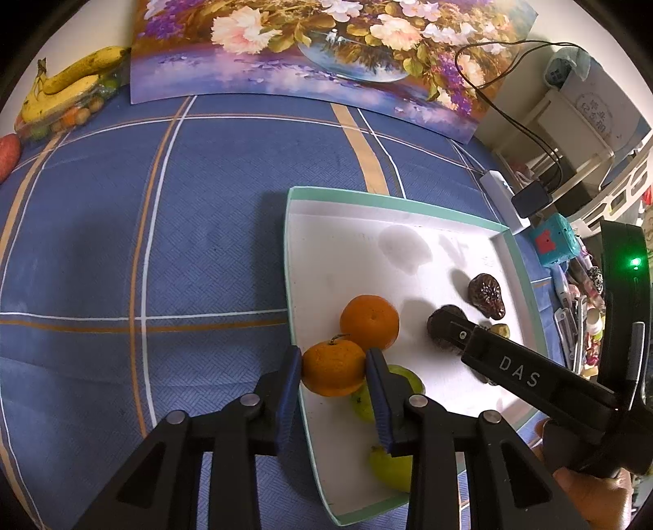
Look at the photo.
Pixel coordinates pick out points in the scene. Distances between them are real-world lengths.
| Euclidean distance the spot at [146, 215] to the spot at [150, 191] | 26 mm |
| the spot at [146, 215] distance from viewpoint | 153 mm |
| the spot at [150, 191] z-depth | 159 mm |
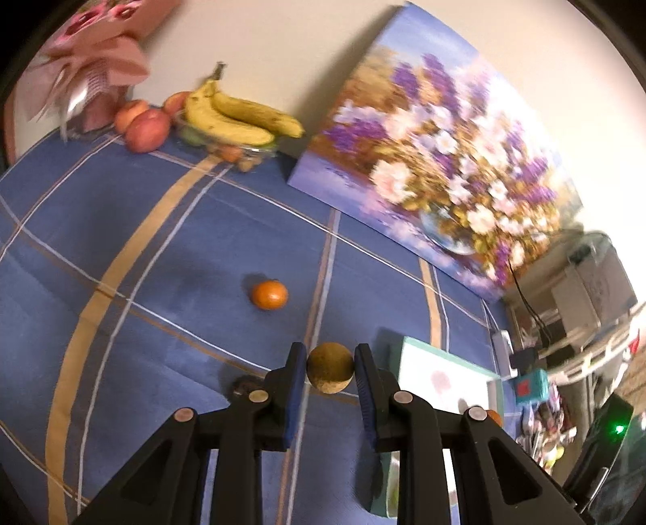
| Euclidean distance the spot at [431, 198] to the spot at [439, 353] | 262 mm |
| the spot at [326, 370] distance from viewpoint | 110 mm |
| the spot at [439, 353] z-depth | 327 mm |
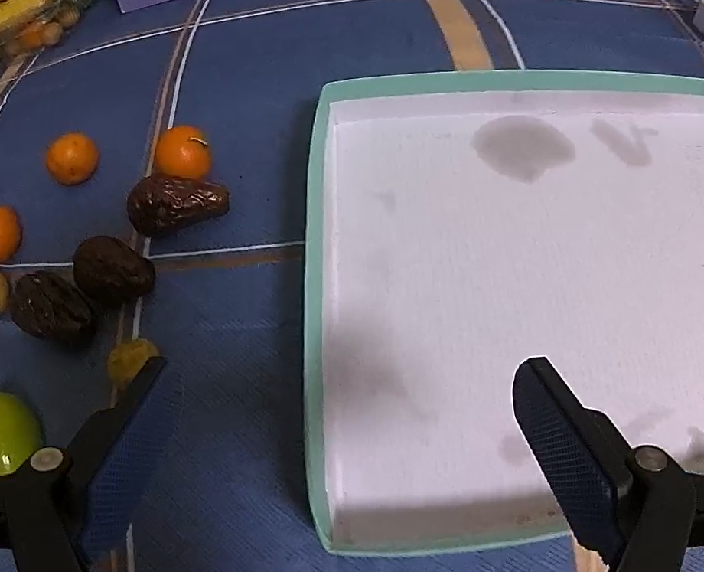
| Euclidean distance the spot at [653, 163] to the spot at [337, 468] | 241 mm |
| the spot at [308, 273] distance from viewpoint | 194 mm |
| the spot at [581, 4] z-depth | 307 mm |
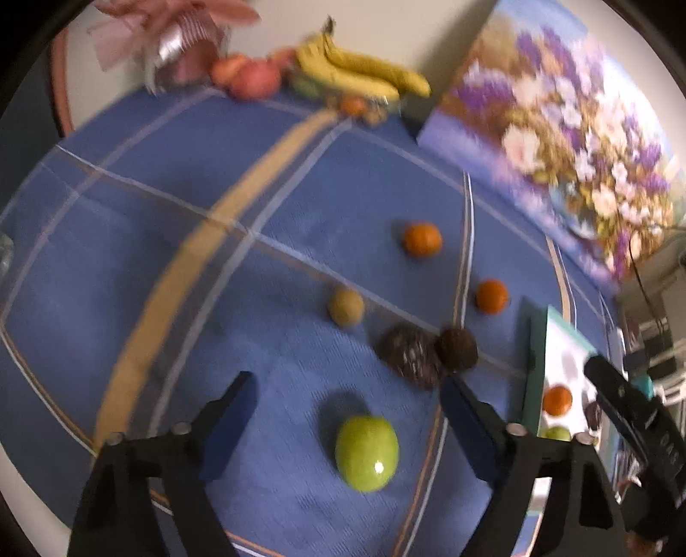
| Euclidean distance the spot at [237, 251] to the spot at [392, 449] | 182 mm |
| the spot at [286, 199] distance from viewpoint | 227 mm |
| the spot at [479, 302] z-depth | 236 mm |
